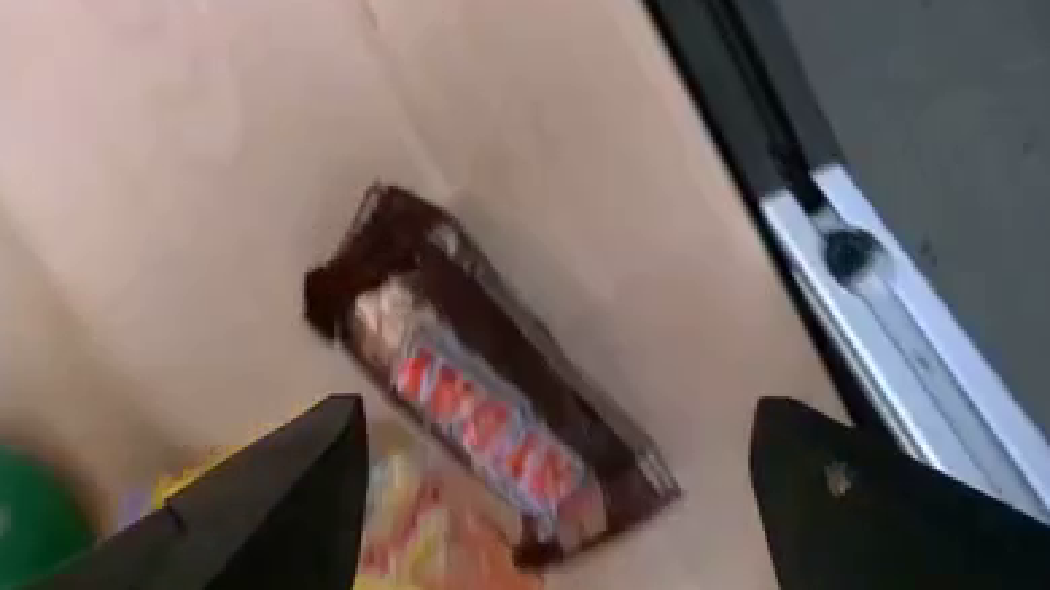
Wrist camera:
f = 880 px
To grasp the brown wrapper at (410,300), what opening width is needed? Tell me briefly. 0.033 m
